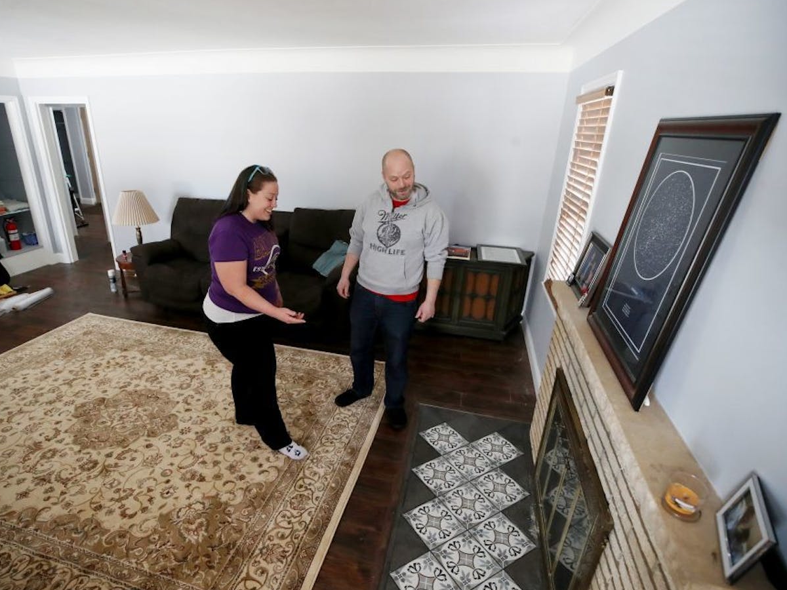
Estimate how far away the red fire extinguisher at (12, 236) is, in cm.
483.2
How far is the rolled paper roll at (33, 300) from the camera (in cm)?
407.8
